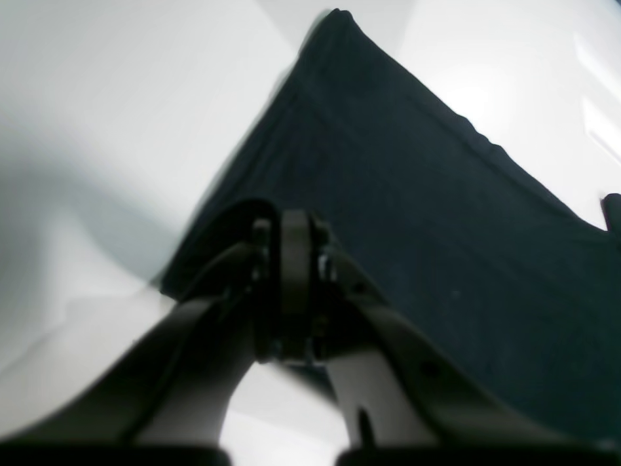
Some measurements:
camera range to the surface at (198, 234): 20.6cm
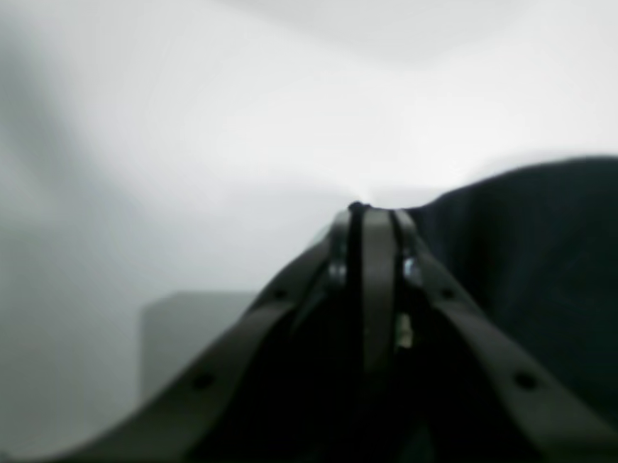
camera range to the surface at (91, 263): 15.1cm
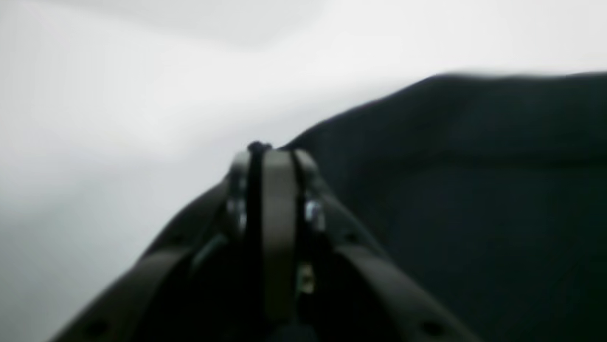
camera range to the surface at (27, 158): 20.9cm
